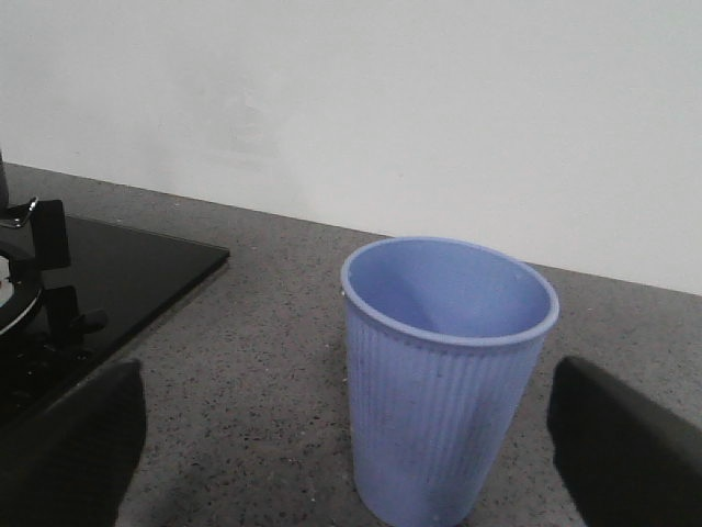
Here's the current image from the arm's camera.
Q: Would the pale blue ribbed cup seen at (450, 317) remain out ahead of the end effector after it moves 0.2 m forward? True or false?
A: False
Q: Right or left: which way to slide the gripper toward the pale blue ribbed cup?
A: Right
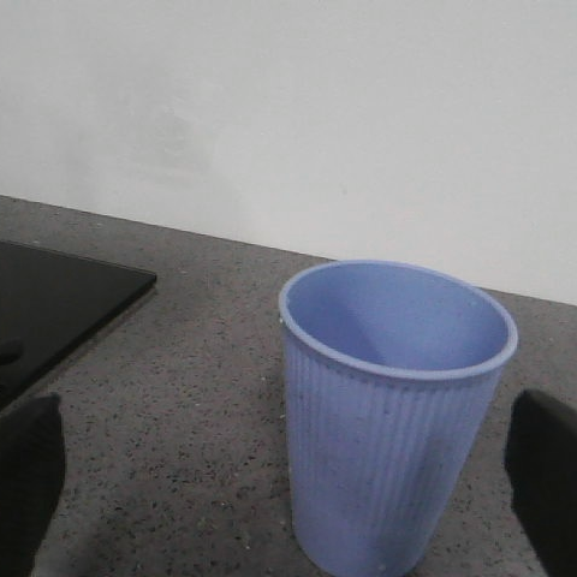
Q: Would the pale blue ribbed cup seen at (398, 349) remain out ahead of the end effector after it moves 0.08 m forward? True or false?
A: True
Q: Right or left: which way to slide the gripper toward the pale blue ribbed cup?
A: Right
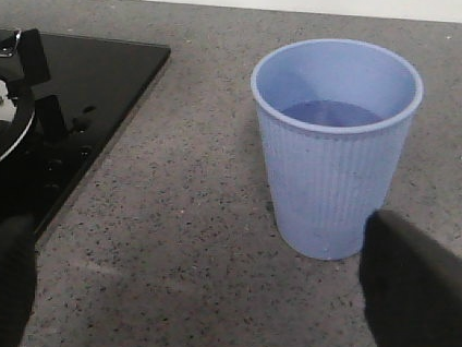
Q: Would the pale blue ribbed cup remain out ahead of the end effector after it moves 0.2 m forward? True or false?
A: False
Q: Right or left: which way to slide the gripper toward the pale blue ribbed cup?
A: Right
